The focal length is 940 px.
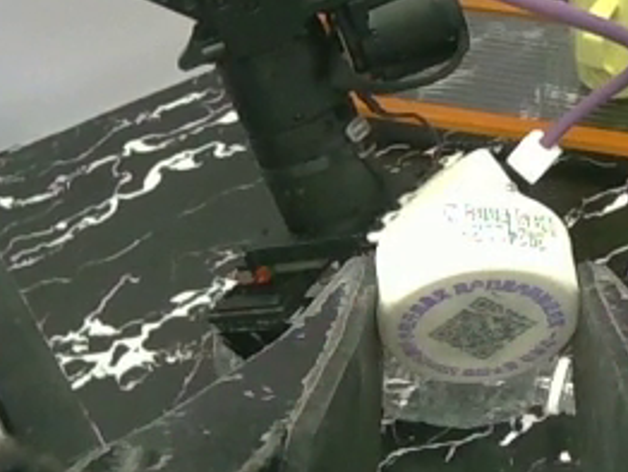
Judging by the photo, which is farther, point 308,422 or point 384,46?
point 384,46

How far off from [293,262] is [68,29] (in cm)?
43.1

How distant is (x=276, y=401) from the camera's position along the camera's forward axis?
9.5cm

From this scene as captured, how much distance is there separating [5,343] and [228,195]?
0.175m

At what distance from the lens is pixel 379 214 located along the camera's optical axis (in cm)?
47.5

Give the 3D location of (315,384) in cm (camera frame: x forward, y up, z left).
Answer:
(9.9, -1.5, 0.0)

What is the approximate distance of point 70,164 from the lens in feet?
2.501

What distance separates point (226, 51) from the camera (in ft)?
1.389

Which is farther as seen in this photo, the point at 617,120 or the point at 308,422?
the point at 617,120

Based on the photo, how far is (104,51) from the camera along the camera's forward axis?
852 millimetres

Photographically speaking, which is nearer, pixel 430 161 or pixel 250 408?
pixel 250 408

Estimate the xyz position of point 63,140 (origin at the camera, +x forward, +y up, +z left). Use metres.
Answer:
(0.787, 0.078, 0.194)

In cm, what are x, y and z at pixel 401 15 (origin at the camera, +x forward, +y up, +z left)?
(43.1, 10.2, -4.1)

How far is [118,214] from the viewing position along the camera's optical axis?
0.711 m

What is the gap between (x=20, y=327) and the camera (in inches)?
25.64

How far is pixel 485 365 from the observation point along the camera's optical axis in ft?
0.453

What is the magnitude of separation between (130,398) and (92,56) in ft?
1.221

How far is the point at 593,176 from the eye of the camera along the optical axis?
2.182ft

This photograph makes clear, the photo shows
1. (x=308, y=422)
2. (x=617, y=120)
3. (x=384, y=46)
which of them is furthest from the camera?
(x=617, y=120)

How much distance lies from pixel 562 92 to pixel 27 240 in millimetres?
415

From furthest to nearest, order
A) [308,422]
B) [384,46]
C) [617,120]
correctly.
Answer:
[617,120] → [384,46] → [308,422]

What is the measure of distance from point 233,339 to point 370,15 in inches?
6.96

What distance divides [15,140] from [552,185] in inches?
18.54
